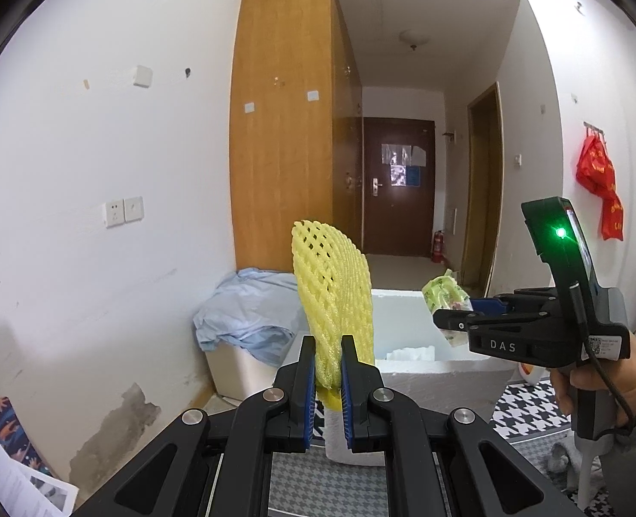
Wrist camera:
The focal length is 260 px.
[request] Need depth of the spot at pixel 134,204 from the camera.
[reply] Around 78 cm.
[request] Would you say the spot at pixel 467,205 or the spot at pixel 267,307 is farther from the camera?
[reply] The spot at pixel 467,205.
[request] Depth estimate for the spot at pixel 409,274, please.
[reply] Around 306 cm.
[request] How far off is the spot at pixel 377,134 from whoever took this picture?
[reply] Around 343 cm.
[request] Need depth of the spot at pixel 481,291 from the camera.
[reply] Around 230 cm.
